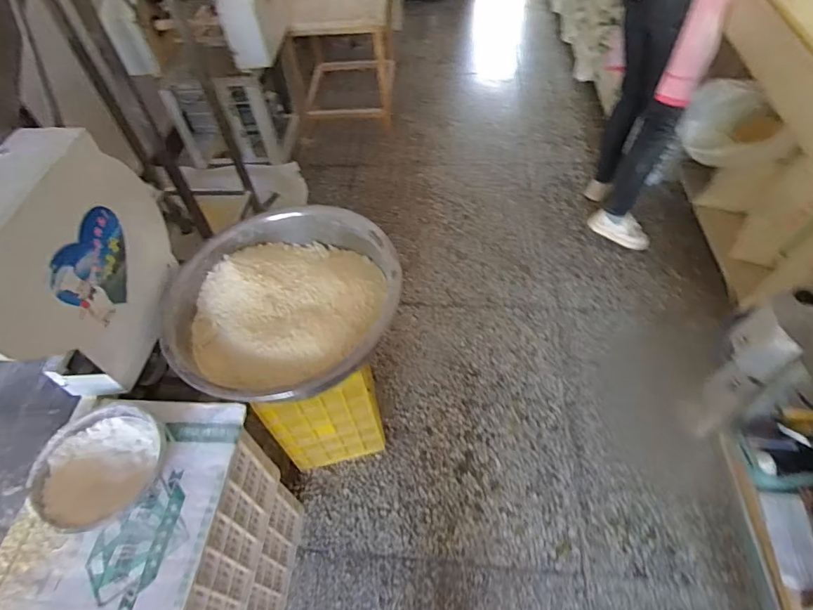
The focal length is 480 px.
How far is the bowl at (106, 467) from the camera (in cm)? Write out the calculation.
Edge pixels: (43, 520), (149, 413)
True size ≈ 27.5 cm
Apparent size = √((149 − 43)² + (520 − 413)²) = 151 px
Distance = focal length × true size / apparent size = 480 × 27.5 / 151 = 87.4 cm
